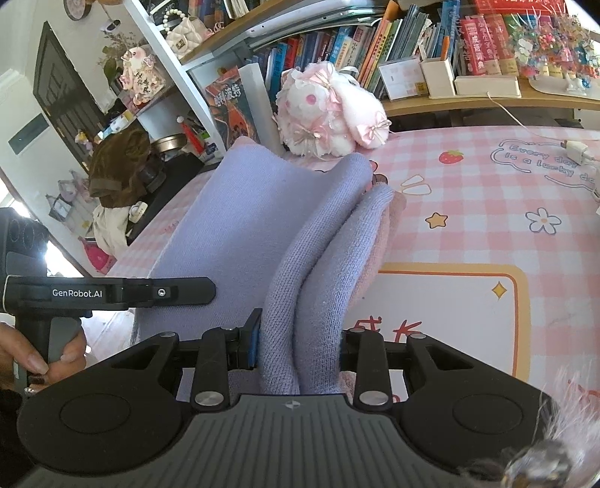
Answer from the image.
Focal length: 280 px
### When you look at this picture and think about how far things are from the camera, which would you say is nearer, point (388, 320) or point (133, 76)?
point (388, 320)

### When you look at this picture and think about how far things are from the camera, which would you say is nearer, point (488, 83) or the table at (488, 210)?
the table at (488, 210)

### When you look at this picture and think about how far things are from the camera, which would you say is nearer, point (332, 100) or point (407, 270)?
point (407, 270)

### When you look at this picture and think about how far things are from the camera, which would you say is nearer, point (246, 94) or point (120, 51)?
point (246, 94)

